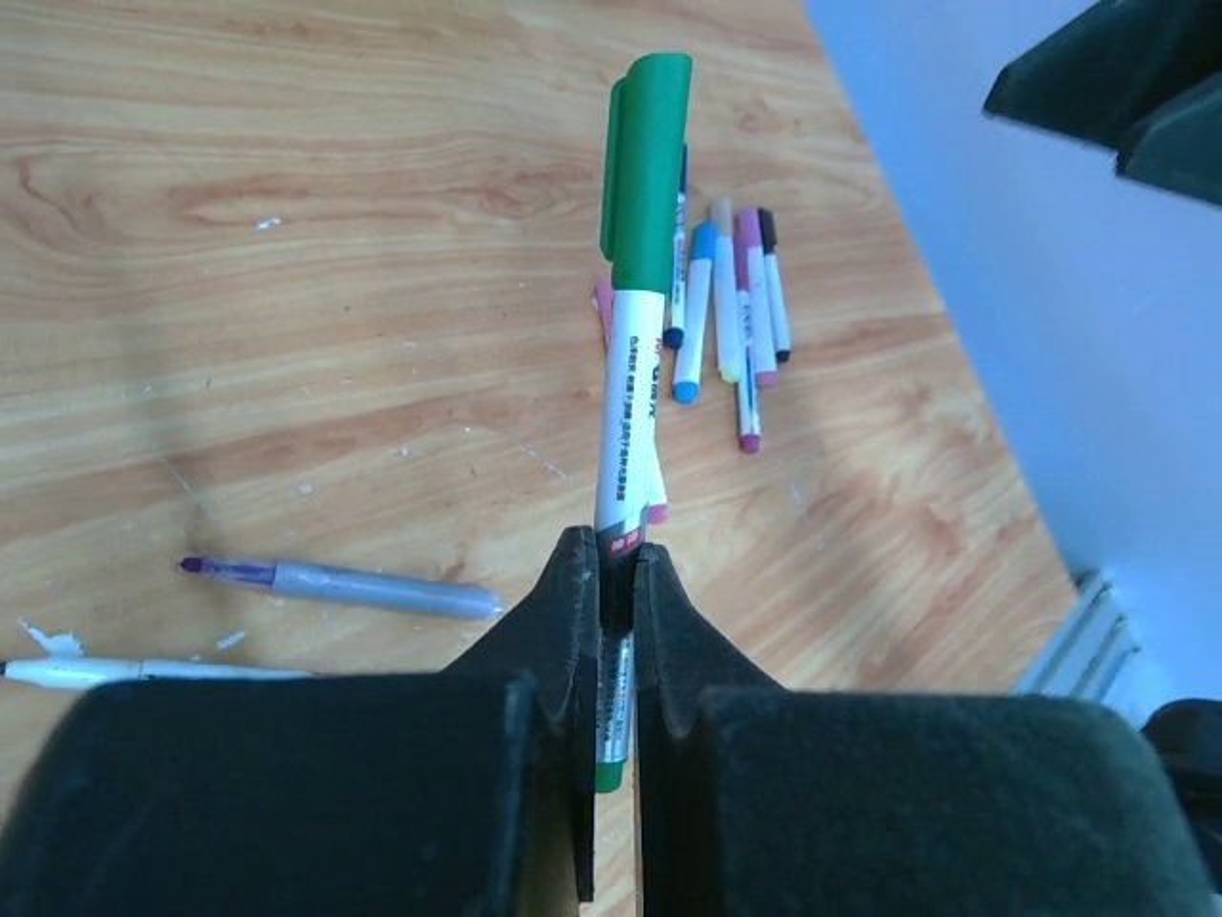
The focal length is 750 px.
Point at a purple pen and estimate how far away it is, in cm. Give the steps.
Location: (308, 581)
Edges: (180, 565), (500, 605)
Size in pixels = sqrt((500 - 180)^2 + (605 - 565)^2) = 322 px
Real size: about 10.5 cm
Distance = focal length * real size / size in pixels = 750 * 10.5 / 322 = 24.5 cm
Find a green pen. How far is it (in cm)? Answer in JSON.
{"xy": [646, 123], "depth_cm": 13.3}
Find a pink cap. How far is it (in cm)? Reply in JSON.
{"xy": [749, 218], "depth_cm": 45.9}
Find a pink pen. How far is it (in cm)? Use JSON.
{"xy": [749, 396], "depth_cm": 40.5}
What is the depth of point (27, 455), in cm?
20.9
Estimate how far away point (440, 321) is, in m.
0.309
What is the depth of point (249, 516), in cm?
24.0
